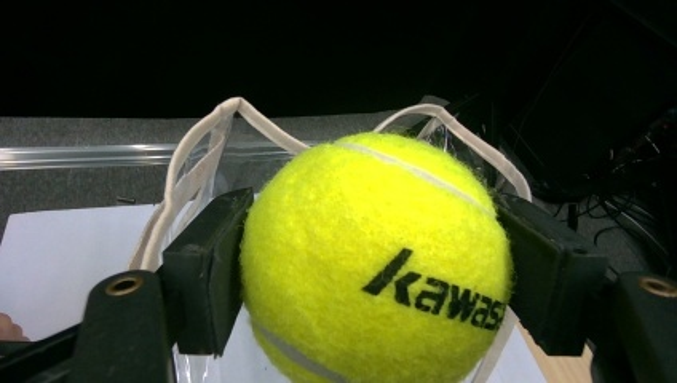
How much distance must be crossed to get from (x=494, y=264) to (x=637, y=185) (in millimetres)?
1968

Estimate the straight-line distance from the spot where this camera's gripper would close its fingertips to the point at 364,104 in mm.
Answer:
1253

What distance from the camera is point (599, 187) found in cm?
144.1

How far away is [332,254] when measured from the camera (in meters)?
0.065

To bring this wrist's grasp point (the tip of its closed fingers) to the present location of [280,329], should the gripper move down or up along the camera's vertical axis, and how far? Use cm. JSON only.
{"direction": "down", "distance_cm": 2.2}

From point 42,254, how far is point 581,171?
1.595 metres

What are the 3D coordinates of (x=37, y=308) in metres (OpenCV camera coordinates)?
(-0.260, 0.102, 0.298)

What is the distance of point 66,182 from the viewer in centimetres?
109.8

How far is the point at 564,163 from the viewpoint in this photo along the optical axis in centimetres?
137.6

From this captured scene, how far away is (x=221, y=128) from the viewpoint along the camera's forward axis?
0.237 meters

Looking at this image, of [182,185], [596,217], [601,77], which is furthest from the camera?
[596,217]

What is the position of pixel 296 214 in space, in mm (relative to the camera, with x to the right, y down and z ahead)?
(-8, 5, 70)

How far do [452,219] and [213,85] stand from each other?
1.145m

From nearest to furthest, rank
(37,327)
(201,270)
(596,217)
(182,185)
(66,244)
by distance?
(201,270) → (182,185) → (37,327) → (66,244) → (596,217)

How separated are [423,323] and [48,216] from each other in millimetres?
416

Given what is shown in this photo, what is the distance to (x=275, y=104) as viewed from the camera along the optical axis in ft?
3.947

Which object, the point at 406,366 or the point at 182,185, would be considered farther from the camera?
the point at 182,185

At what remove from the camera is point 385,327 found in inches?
2.59

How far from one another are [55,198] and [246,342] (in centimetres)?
109.2

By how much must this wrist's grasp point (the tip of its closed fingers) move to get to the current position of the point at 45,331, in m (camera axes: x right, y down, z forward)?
(-0.254, 0.111, 0.177)

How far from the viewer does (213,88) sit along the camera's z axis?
1093 millimetres

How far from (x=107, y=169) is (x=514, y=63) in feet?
4.702

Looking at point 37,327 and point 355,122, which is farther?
point 355,122

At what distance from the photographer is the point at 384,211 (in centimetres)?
6.6

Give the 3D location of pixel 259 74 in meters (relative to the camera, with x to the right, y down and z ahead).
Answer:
(-0.247, -0.368, 1.091)

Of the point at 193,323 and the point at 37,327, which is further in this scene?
the point at 37,327

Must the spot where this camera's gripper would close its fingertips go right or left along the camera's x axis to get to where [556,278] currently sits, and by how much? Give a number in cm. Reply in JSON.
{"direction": "right", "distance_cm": 3.4}
